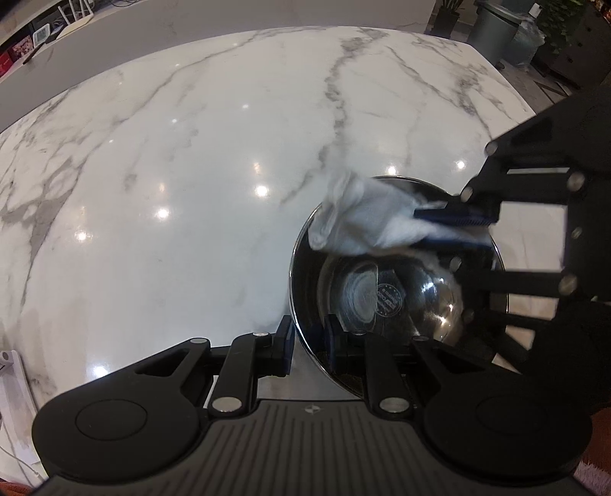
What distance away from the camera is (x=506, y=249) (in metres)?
0.239

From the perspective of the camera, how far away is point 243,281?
8.12 inches

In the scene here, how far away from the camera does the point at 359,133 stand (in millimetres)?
272

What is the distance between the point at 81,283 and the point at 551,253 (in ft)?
1.593

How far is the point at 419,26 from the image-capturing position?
1.130m

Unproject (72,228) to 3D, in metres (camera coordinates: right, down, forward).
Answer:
(-0.233, -0.025, 0.206)

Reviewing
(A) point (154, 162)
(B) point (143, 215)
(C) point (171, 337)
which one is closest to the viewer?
(C) point (171, 337)

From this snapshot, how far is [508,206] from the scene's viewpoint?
0.260 m

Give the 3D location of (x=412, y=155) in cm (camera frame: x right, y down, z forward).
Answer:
(10.5, -10.2, 26.8)

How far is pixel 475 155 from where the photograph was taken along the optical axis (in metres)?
0.283

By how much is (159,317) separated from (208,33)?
1.364 metres

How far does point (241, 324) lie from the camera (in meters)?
0.194

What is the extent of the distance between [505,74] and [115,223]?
2.078m

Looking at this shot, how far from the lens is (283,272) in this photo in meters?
0.211

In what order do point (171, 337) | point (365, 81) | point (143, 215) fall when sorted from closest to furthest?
1. point (171, 337)
2. point (143, 215)
3. point (365, 81)

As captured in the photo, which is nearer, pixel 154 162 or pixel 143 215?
pixel 143 215

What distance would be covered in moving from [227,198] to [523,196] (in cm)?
21.2

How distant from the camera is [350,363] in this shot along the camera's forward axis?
94mm

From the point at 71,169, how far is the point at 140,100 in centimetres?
12.2

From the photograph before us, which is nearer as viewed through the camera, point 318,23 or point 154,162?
point 154,162

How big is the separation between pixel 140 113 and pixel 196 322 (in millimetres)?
258

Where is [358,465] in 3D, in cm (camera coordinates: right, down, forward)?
(0.9, 4.0, 4.3)
